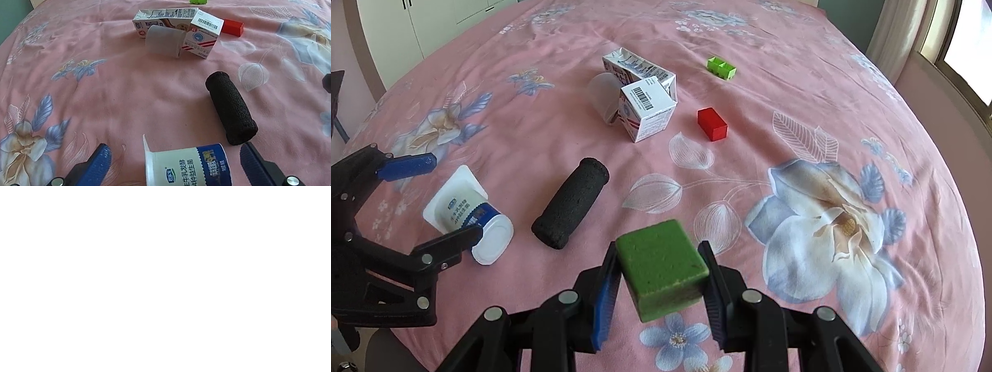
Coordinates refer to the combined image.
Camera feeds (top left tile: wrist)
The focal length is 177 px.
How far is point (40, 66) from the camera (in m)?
0.347
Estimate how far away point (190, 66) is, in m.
0.266
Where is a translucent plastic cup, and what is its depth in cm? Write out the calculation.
Location: (165, 40)
Opposite edges: (162, 55), (167, 27)
Span in the image = sqrt((167 - 162)^2 + (55 - 27)^2) = 28 px
True span: about 4.6 cm
Distance from the camera = focal length * true span / span in the image = 177 * 4.6 / 28 = 29.1 cm
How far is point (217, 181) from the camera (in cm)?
11.3
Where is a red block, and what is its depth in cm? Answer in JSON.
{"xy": [233, 27], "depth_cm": 29.4}
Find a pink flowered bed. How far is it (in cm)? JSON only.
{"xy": [88, 79], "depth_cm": 27.3}
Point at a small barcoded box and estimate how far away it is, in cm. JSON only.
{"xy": [202, 37], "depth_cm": 24.2}
